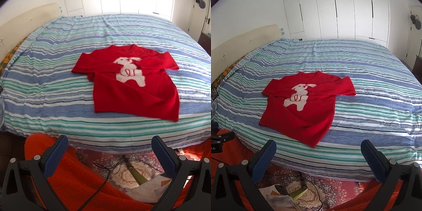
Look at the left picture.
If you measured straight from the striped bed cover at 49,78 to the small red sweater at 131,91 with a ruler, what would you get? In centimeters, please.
41.2
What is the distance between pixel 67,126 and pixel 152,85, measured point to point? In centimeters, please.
33.0
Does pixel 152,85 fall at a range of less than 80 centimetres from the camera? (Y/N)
Y
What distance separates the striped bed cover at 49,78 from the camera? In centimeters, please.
44.8
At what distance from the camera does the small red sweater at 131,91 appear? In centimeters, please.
31.8
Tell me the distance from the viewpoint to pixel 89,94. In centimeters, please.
35.5
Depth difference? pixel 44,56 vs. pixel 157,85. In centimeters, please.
18.9
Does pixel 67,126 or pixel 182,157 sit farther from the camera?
pixel 67,126
